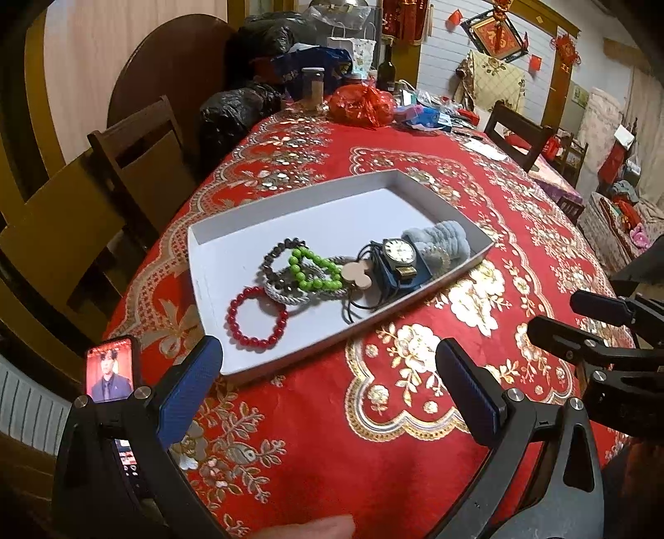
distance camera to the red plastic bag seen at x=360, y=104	65.4 centimeters
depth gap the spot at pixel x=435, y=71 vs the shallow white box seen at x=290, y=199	160.7 centimeters
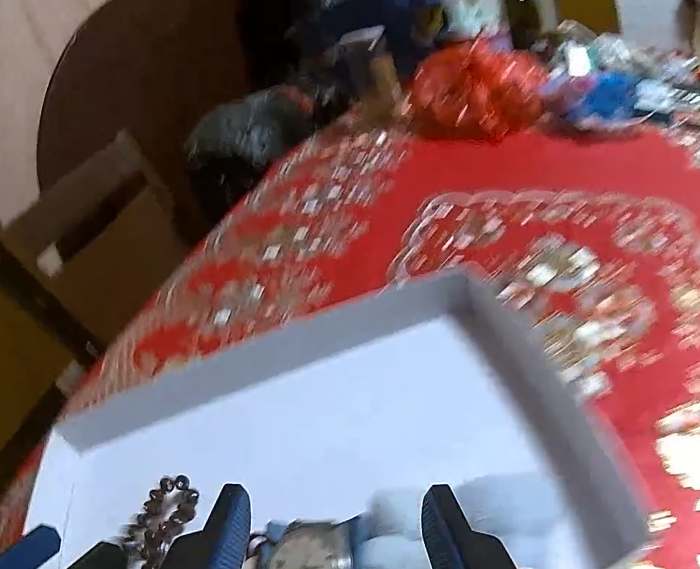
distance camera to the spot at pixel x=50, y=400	73.5 centimeters
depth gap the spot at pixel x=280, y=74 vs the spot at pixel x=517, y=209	91.0 centimeters
